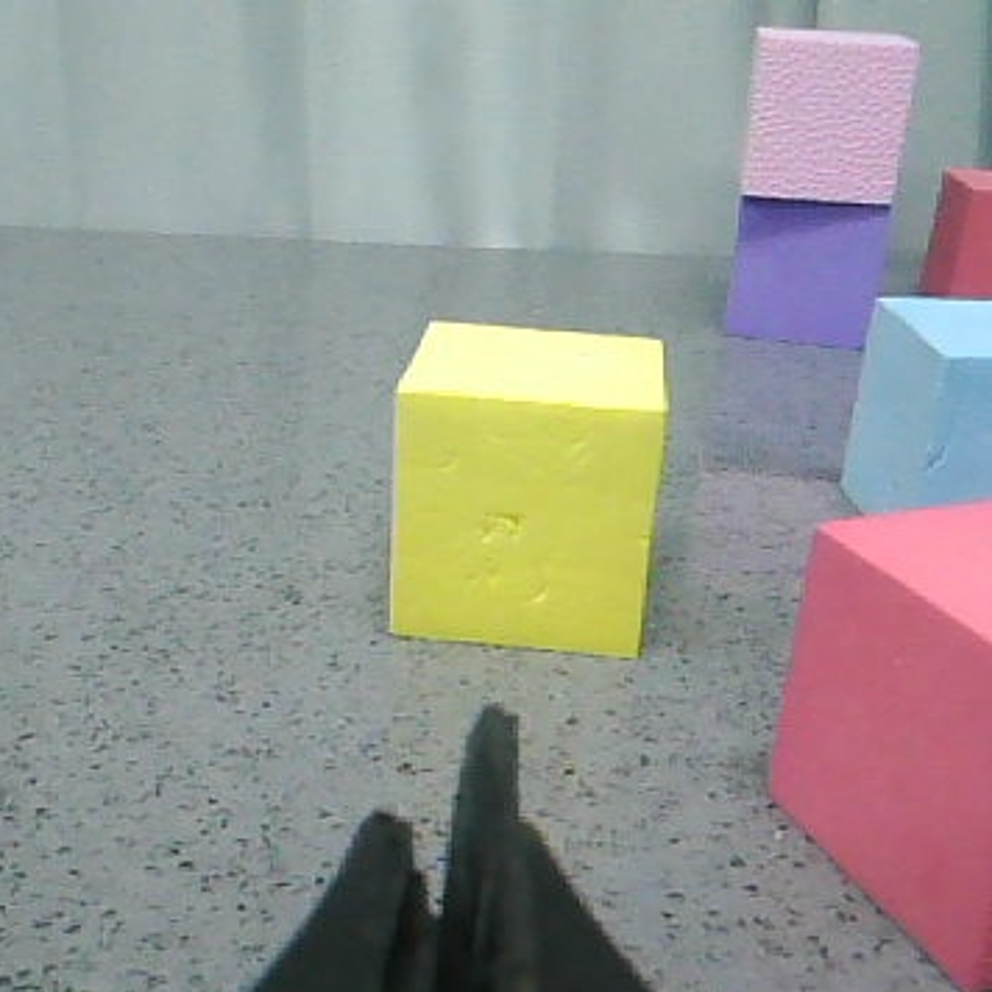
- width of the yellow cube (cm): 5.9
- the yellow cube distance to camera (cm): 30.7
